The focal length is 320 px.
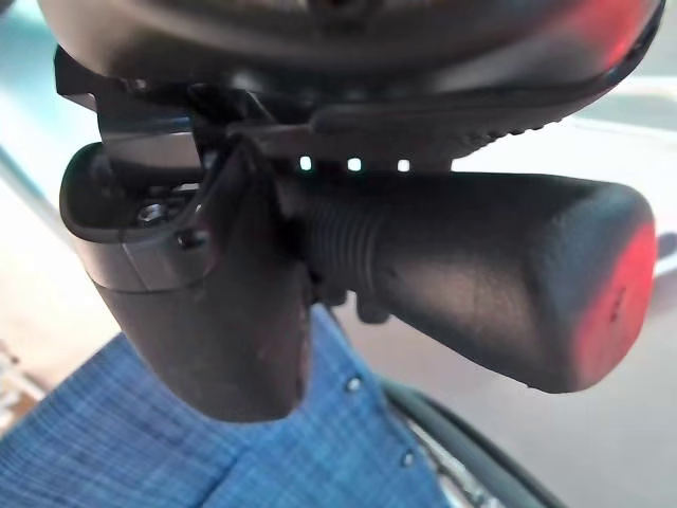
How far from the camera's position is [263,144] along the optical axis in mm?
67

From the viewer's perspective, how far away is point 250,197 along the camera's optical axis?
2.65 inches

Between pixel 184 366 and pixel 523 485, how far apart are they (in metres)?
0.32

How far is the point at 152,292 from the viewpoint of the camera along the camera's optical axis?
6.1cm

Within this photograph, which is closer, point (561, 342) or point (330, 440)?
point (561, 342)

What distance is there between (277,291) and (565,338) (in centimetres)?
5.9

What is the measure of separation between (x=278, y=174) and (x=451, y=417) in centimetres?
28.4

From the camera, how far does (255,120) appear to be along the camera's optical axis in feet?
0.20

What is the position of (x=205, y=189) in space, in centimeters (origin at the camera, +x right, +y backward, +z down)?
(-2.4, -5.8, -1.3)

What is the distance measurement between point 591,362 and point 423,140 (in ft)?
0.16

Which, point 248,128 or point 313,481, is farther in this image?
point 313,481

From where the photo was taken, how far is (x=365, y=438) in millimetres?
231

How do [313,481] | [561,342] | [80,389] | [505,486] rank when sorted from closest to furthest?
[561,342] < [80,389] < [313,481] < [505,486]

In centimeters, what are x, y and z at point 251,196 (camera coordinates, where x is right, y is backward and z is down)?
(-1.9, -6.8, -1.4)

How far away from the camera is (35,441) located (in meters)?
0.10

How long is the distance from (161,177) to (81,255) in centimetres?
2.1

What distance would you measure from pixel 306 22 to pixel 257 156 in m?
0.03

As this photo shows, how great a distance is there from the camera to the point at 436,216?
0.203 feet

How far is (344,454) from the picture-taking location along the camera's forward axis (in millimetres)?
222

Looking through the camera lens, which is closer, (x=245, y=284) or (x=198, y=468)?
(x=245, y=284)

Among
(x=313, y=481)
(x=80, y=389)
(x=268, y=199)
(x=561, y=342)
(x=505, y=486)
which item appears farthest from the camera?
(x=505, y=486)

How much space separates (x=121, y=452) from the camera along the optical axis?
119 mm

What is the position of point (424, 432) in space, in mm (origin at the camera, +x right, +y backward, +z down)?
(74, -274, 145)
